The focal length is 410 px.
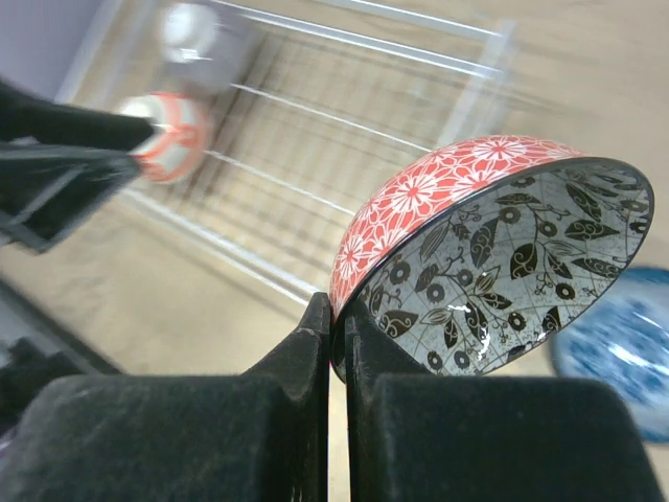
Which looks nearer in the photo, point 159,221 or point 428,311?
point 428,311

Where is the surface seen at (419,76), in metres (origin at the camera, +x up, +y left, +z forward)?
(0.199, -0.087, 0.454)

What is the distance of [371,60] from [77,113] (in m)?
0.317

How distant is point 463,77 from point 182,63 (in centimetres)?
31.0

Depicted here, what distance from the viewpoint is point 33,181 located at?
0.235 m

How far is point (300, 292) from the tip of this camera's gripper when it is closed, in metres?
0.320

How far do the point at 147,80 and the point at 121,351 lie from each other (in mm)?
384

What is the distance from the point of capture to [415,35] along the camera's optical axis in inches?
18.18

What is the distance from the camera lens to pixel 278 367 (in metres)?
0.081

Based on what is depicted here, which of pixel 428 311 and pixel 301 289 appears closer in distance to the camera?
pixel 428 311

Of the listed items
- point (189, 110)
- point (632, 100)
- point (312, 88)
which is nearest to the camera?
point (632, 100)

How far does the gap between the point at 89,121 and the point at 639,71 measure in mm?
477

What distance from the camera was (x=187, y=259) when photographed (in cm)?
52.2

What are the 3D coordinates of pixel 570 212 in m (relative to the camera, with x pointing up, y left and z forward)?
(0.018, -0.093, 0.165)

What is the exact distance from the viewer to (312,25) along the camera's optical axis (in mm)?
507

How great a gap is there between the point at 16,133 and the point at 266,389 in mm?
346

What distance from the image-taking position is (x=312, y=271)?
0.463 metres

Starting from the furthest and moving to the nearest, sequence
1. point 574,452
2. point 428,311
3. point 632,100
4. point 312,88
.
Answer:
point 312,88 → point 632,100 → point 428,311 → point 574,452

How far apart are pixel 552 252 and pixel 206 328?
1.377 ft

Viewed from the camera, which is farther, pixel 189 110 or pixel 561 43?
pixel 189 110

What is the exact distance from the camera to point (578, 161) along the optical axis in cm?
11.3

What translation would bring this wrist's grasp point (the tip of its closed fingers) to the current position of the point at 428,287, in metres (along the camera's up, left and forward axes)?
(0.002, -0.041, 0.039)

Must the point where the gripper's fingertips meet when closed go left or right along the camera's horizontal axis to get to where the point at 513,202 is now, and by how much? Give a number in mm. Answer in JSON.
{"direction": "right", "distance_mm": 74}

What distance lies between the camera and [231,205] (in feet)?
1.676

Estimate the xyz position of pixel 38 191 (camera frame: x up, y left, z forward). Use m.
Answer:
(0.038, 0.179, 0.239)

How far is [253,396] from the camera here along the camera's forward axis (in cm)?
3.4

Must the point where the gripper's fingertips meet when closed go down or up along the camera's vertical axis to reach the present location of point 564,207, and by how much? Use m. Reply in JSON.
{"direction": "up", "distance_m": 0.035}
